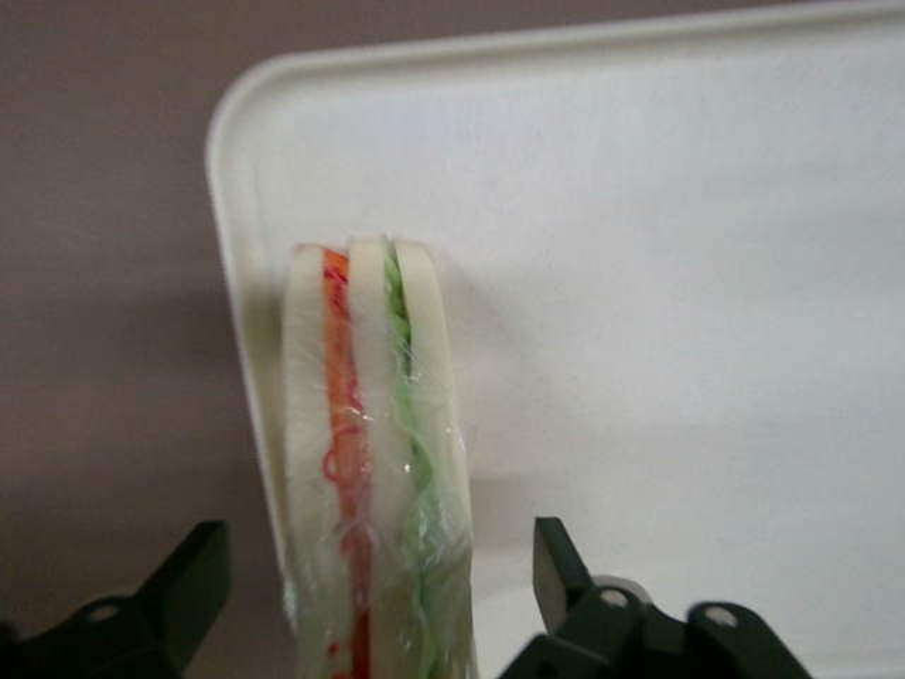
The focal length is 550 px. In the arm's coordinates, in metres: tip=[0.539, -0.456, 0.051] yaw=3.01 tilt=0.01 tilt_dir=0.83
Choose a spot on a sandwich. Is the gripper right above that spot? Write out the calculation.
Sandwich: at (372, 467)
Spot straight below the gripper: (415, 522)
Gap right in the image: about -0.010 m
Gap up in the image: about 0.024 m
Image right, in the arm's axes = (cos(yaw), sin(yaw)) = (cos(3.01), sin(3.01)) = (-0.991, 0.131)
Image up, in the arm's axes = (-sin(yaw), cos(yaw)) = (-0.131, -0.991)
Move = gap right * image right + gap up * image up = -0.010 * (-0.991, 0.131) + 0.024 * (-0.131, -0.991) = (0.007, -0.025) m
Target = tip + move = (0.539, -0.456) + (0.007, -0.025) = (0.546, -0.481) m
Length of the move = sqrt(0.007^2 + (-0.025)^2) = 0.026 m
Lined up (within 0.02 m)? 0.026 >= 0.02, so no
